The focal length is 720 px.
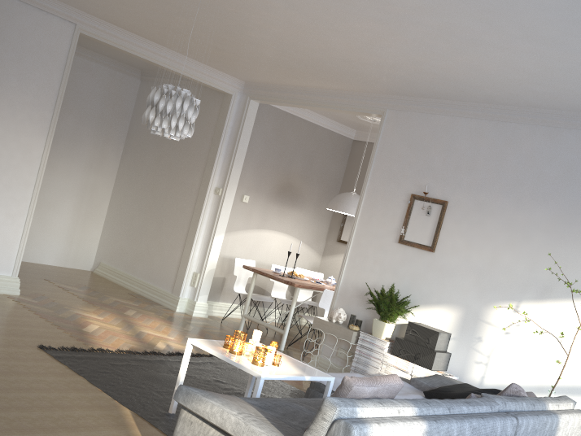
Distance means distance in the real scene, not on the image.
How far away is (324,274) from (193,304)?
2.25 m

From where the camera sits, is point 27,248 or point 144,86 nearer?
point 27,248

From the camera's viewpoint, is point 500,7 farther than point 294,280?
No

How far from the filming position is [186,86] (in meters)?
9.07

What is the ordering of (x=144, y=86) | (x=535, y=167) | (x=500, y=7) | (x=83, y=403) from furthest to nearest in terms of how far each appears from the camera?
(x=144, y=86), (x=535, y=167), (x=83, y=403), (x=500, y=7)

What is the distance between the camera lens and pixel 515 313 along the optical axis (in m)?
5.76

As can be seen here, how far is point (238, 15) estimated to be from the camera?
547 cm

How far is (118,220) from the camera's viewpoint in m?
9.59

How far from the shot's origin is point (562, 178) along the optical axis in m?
5.70

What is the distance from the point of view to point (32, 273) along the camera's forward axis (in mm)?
8416

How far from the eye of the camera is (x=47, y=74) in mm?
6838

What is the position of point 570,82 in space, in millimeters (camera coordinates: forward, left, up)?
(4879, -1885, 910)

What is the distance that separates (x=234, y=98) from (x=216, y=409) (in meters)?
5.57

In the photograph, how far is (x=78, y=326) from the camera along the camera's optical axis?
6355 millimetres

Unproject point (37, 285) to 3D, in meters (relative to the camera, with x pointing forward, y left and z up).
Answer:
(7.75, 2.72, -0.73)

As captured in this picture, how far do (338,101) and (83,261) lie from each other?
172 inches

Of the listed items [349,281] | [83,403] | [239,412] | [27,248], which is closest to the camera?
[239,412]

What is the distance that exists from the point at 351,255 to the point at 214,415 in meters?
3.80

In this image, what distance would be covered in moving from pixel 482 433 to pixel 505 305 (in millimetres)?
2355

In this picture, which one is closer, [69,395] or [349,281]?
[69,395]

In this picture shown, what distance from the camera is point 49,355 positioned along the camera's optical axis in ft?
17.2

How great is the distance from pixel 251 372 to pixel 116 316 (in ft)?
11.2

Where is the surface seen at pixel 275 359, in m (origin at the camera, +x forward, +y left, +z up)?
(4.53, 0.09, -0.89)
